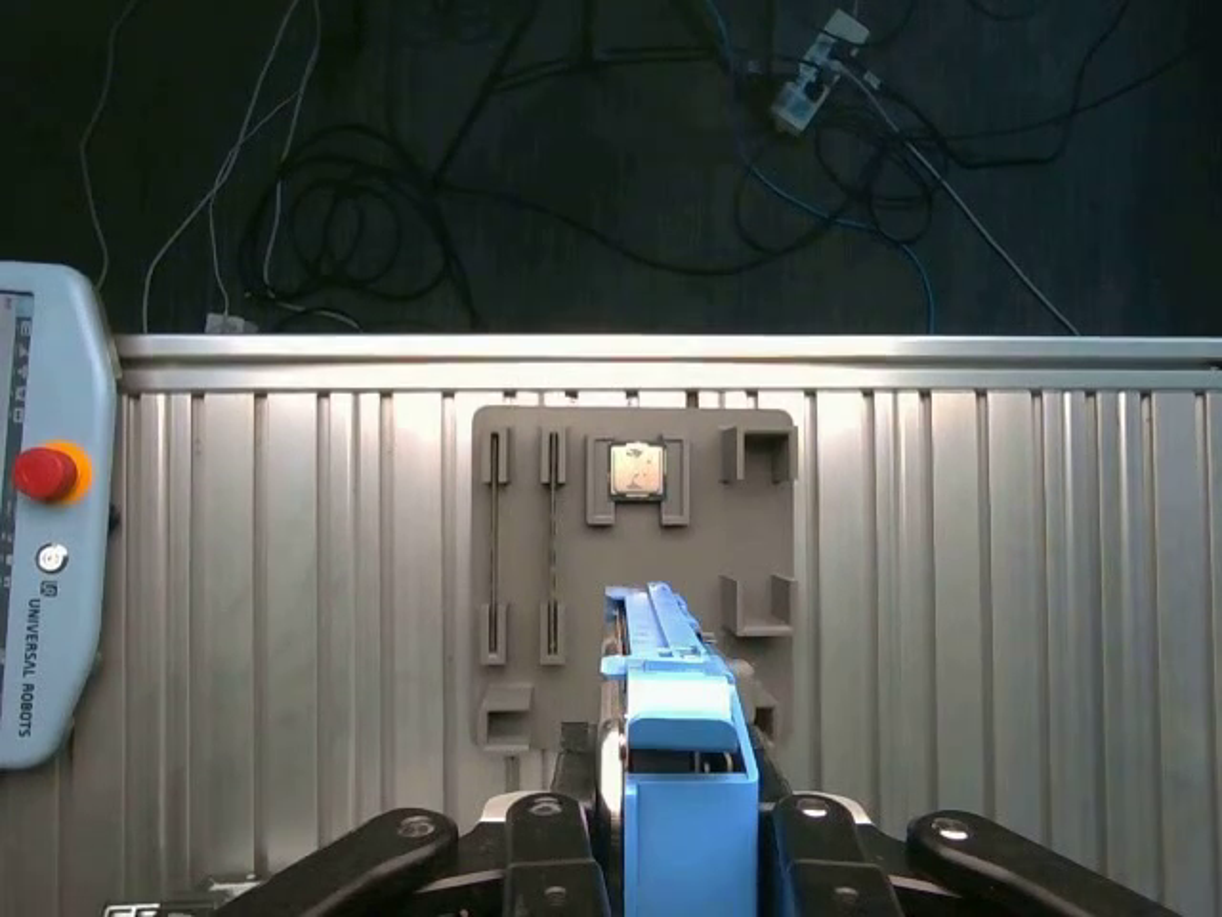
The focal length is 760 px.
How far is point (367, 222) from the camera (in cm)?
128.2
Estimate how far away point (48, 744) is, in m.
0.437
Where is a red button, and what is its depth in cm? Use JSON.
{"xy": [44, 472], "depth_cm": 42.0}
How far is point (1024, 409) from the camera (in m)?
0.509
